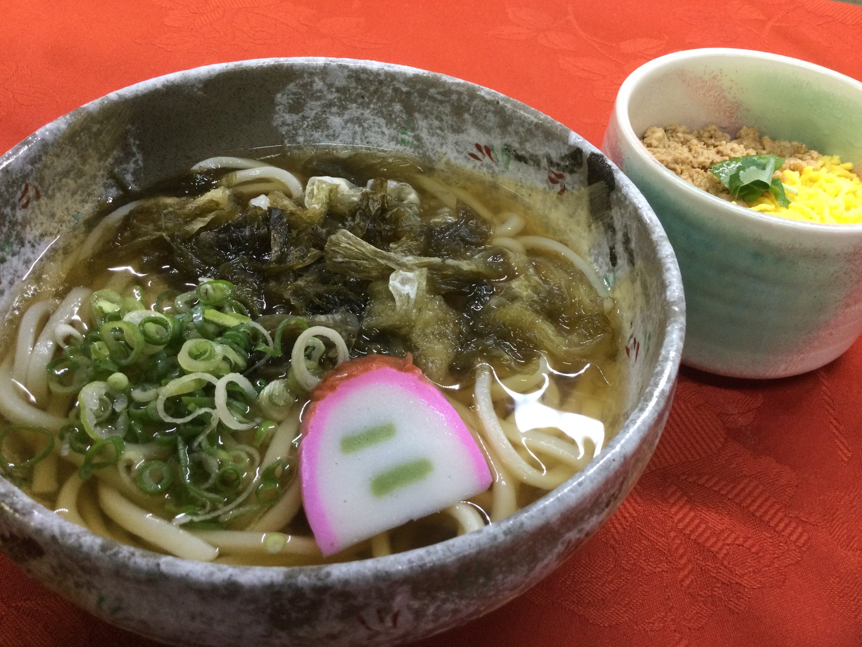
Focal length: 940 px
Q: So how much further back is the shaved kombu seaweed located at (371, 269) than the kamaboko slice located at (382, 452), then in inches? Answer in a sentence.
A: The front-to-back separation from the kamaboko slice located at (382, 452) back to the shaved kombu seaweed located at (371, 269) is 1.7 in.
Q: So how much further back is the ground meat soboro located at (716, 151) than the chopped green onion located at (100, 412), then in inches? Answer in a sentence.
A: The front-to-back separation from the chopped green onion located at (100, 412) back to the ground meat soboro located at (716, 151) is 3.8 in.
Q: So how much further back is the spot at pixel (302, 34) than the spot at pixel (838, 391), then in inches? Answer in a sentence.
A: The front-to-back separation from the spot at pixel (838, 391) back to the spot at pixel (302, 34) is 4.2 in.
Q: Looking at this photo, what's the depth of the spot at pixel (449, 133) in inches? Answer in a sentence.
A: The distance from the camera to the spot at pixel (449, 133) is 12.5 in.
Q: How far is the kamaboko slice located at (382, 452) located from the chopped green onion located at (100, 412) in inches? Answer in a sentence.
A: The Euclidean distance from the kamaboko slice located at (382, 452) to the chopped green onion located at (100, 412) measures 2.9 in.
Q: What is the distance between the shaved kombu seaweed located at (371, 269) and the ground meat soboro located at (716, 151), measured point to point in inches? Answer in a sentence.
A: Taking depth into account, the shaved kombu seaweed located at (371, 269) and the ground meat soboro located at (716, 151) are 5.5 in apart.
